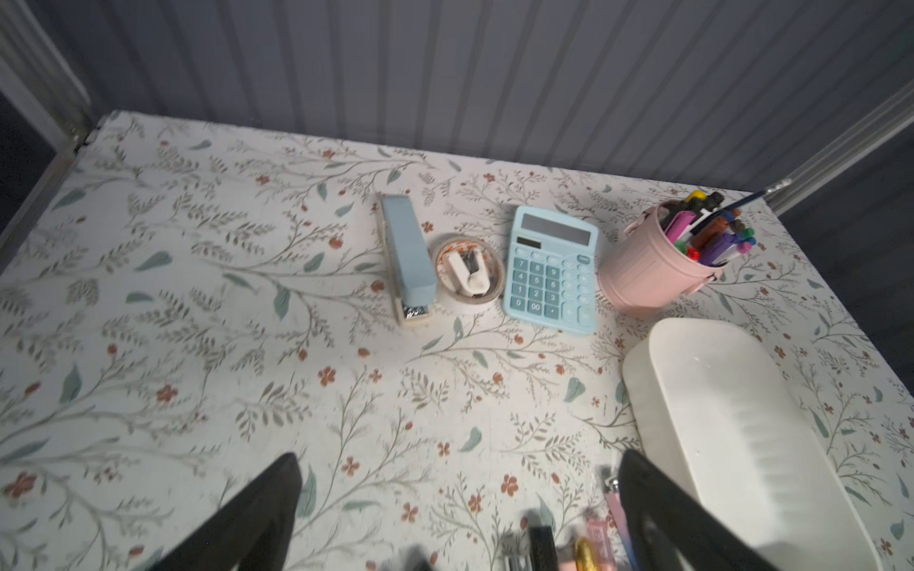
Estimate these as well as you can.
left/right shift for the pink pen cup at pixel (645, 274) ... 22.3 cm to the right.
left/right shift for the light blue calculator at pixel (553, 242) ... 12.9 cm to the right.
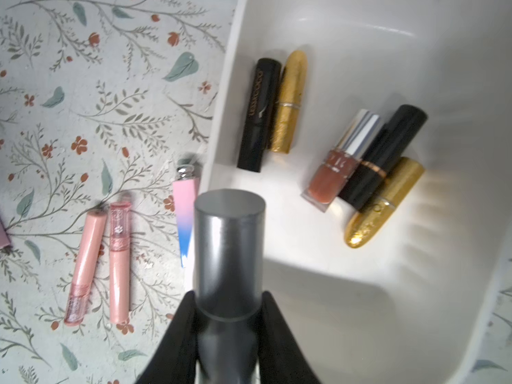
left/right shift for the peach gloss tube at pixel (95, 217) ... 12.5 cm to the left.
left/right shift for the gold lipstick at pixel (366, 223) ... 10.2 cm to the right.
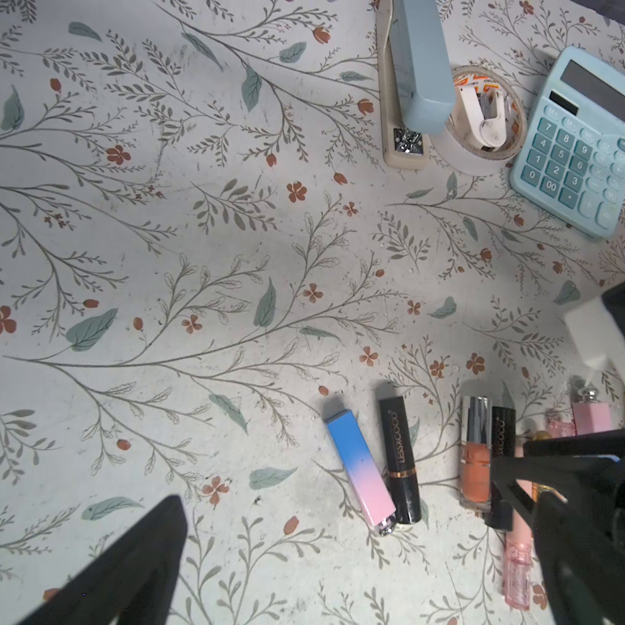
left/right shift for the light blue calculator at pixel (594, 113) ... 23.8 cm to the right.
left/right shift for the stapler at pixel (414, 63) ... 4.3 cm to the right.
